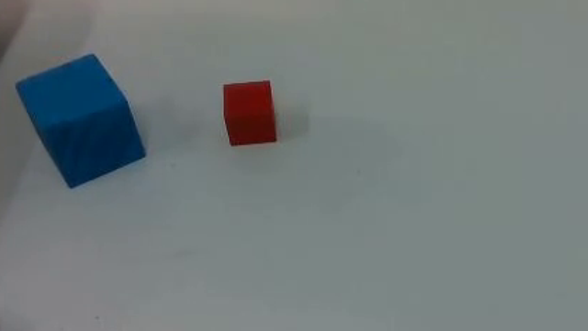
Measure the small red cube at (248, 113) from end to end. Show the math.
Real size ≈ 3.7 cm
Opposite edges: (246, 83), (251, 142)
Apparent size = √((251 − 246)² + (142 − 83)²) = 59 px
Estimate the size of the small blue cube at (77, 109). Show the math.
Real size ≈ 6.7 cm
Opposite edges: (59, 67), (106, 172)
Apparent size = √((106 − 59)² + (172 − 67)²) = 115 px
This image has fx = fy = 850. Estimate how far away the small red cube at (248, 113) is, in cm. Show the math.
Distance = focal length × real size ÷ apparent size = 850 × 3.7 ÷ 59 = 53.3 cm
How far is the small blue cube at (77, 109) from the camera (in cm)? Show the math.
Distance = focal length × real size ÷ apparent size = 850 × 6.7 ÷ 115 = 49.5 cm
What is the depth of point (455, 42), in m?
0.619
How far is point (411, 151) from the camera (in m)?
0.549
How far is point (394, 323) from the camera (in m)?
0.464
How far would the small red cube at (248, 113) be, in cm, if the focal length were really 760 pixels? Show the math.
Distance = focal length × real size ÷ apparent size = 760 × 3.7 ÷ 59 = 47.7 cm
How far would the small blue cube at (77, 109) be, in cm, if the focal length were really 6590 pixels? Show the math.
Distance = focal length × real size ÷ apparent size = 6590 × 6.7 ÷ 115 = 383.9 cm
